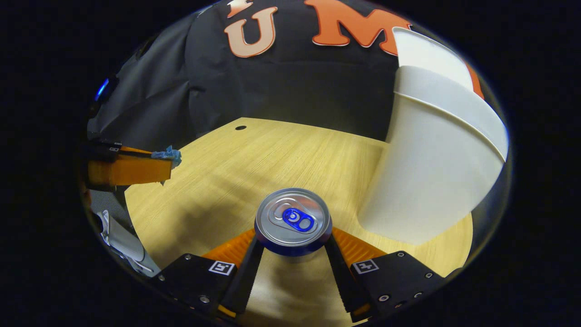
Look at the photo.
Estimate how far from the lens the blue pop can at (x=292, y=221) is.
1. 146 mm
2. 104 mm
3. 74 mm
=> 2
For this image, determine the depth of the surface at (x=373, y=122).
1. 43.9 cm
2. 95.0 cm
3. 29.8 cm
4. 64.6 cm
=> 1
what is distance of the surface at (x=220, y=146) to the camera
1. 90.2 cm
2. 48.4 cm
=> 2
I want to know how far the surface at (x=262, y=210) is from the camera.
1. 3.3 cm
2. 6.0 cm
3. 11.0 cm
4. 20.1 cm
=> 3
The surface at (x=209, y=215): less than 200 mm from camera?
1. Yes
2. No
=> 2
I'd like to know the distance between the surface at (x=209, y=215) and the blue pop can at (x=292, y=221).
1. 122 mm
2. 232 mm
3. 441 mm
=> 2
